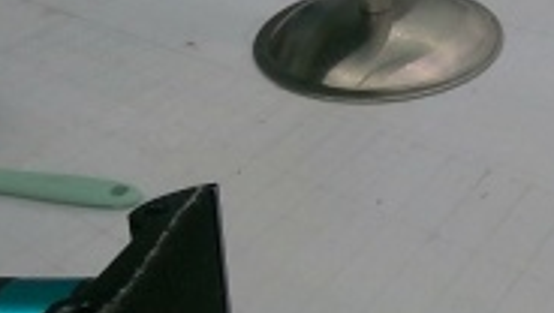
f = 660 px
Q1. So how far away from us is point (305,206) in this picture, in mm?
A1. 280 mm

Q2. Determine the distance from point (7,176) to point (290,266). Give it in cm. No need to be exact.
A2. 15 cm

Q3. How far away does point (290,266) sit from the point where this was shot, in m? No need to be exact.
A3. 0.25 m

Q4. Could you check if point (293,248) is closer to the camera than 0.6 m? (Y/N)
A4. Y

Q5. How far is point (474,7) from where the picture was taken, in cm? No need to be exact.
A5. 40 cm

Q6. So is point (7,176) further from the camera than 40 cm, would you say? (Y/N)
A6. N

